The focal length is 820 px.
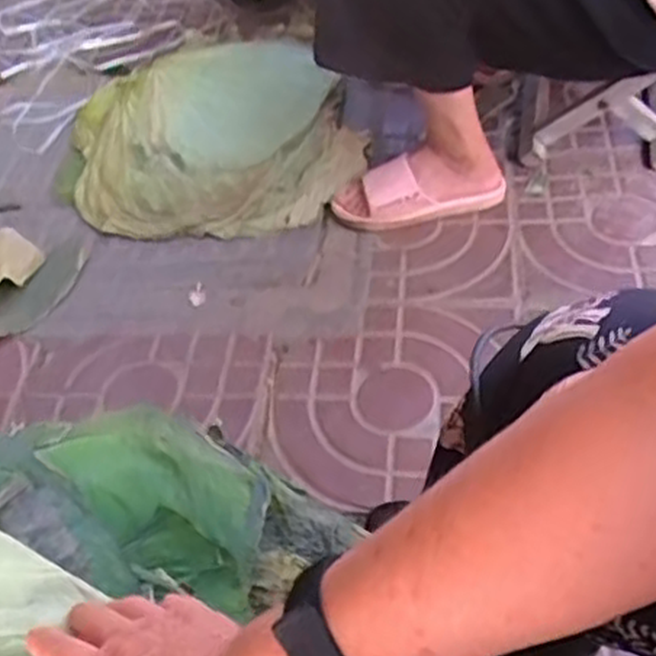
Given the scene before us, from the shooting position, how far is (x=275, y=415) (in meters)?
0.992

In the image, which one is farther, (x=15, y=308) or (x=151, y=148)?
(x=151, y=148)

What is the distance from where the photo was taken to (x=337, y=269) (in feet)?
3.819

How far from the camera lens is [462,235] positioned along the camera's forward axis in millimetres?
1147

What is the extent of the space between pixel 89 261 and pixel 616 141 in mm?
826

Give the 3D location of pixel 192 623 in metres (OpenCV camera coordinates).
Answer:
(-0.071, 0.156, 0.439)

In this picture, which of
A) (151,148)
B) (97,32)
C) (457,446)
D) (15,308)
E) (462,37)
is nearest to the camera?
(457,446)

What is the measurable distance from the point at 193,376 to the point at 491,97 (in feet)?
2.407

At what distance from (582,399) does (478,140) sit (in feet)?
2.979

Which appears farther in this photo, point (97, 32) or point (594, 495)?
point (97, 32)

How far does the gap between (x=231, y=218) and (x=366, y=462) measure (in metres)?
0.468

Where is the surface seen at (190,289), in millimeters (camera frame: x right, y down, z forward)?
(-193, -54, 1160)

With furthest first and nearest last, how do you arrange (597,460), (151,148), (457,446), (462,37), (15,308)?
(151,148), (15,308), (462,37), (457,446), (597,460)

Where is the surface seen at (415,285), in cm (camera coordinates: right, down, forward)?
(11.8, -5.8, 109.8)

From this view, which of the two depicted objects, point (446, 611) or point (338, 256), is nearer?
point (446, 611)

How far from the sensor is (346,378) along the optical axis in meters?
1.013

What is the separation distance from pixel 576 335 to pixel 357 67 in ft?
2.382

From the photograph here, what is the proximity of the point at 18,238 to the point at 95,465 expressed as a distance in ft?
2.353

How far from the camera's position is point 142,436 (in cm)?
63.9

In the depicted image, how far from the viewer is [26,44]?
167.3 cm

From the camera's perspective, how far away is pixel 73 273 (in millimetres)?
1204

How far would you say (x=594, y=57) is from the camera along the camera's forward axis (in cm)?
100.0

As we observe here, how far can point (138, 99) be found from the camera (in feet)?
4.457
